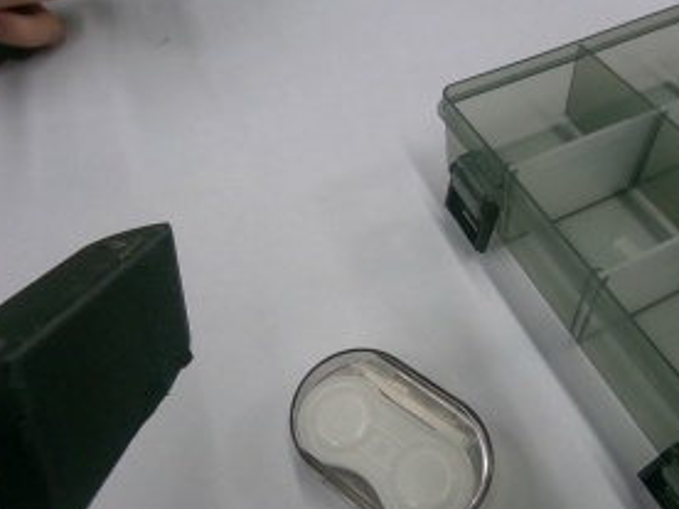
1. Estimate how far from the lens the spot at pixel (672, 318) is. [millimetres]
173
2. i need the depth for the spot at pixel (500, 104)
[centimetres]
21.0
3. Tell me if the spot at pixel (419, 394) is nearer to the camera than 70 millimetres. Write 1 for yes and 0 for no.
0
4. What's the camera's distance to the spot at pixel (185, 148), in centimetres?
27.2
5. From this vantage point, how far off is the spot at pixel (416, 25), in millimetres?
306
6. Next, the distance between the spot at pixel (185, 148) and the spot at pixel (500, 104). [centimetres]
15.3
